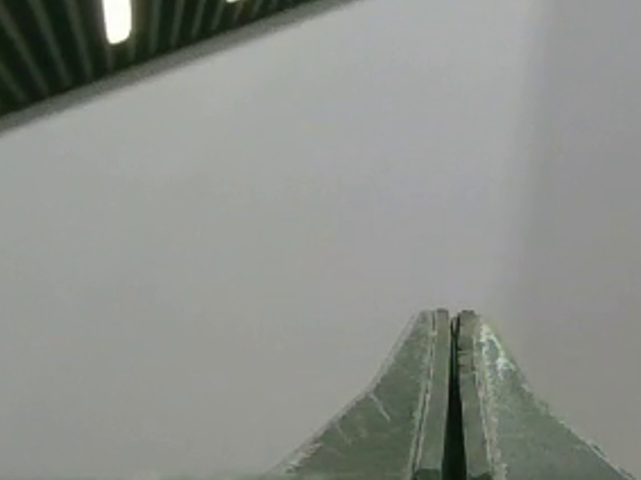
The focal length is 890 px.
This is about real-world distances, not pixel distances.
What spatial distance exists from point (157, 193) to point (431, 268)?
0.265m

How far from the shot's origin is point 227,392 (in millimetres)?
832

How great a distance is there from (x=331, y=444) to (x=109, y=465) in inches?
30.05

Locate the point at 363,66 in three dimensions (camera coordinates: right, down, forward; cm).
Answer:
(4.3, -16.7, 86.3)

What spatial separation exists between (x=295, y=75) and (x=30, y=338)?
328 mm

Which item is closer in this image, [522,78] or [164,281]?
[164,281]

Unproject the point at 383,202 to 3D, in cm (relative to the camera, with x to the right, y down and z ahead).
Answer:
(6.3, -3.6, 86.5)

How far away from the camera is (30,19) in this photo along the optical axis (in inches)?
149.50

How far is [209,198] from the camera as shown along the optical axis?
833 mm

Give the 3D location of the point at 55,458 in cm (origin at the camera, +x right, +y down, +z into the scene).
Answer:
(-22.1, 18.5, 80.2)

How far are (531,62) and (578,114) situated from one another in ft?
0.246

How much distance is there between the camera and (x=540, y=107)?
90.0 cm

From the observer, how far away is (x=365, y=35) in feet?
2.837

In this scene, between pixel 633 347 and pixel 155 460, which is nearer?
pixel 155 460

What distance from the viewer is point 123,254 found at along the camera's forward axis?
0.818 meters

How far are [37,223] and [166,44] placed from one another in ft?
13.198

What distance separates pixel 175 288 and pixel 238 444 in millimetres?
153

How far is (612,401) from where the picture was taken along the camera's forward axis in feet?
2.978

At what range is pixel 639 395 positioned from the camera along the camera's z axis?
914 millimetres

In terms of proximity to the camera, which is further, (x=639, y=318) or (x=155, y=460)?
(x=639, y=318)

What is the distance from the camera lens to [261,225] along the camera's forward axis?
0.841 m
